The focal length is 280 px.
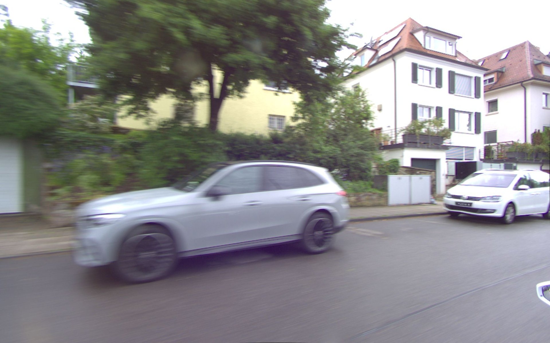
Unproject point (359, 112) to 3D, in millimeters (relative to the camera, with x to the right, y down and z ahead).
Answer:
(4683, -3359, 16052)

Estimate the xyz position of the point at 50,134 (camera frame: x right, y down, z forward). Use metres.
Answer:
(-7.03, -1.16, 8.76)

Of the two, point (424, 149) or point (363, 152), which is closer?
point (363, 152)

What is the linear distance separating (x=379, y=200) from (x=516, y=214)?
4.49 meters

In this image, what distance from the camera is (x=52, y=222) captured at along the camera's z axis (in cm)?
649

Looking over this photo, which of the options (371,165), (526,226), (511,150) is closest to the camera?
(526,226)

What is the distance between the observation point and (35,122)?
8.43m

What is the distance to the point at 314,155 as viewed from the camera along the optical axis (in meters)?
12.4

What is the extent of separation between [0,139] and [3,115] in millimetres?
932

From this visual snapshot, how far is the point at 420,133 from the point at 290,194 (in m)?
15.3

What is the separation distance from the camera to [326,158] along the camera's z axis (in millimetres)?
12506

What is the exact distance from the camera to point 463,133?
76.4ft

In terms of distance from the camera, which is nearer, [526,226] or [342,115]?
[526,226]

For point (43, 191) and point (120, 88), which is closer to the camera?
point (120, 88)

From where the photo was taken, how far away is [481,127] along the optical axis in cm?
2963

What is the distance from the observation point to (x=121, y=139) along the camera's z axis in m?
9.76

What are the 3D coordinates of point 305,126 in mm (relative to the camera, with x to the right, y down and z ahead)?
(1235, -1963, 12303)

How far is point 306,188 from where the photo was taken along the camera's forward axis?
510 cm

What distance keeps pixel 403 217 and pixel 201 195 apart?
6895mm

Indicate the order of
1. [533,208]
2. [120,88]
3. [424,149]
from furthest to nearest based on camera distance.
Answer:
[424,149] > [533,208] > [120,88]

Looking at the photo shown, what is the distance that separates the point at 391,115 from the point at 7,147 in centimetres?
2157

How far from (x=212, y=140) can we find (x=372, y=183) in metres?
7.46

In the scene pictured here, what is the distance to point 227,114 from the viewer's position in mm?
15807
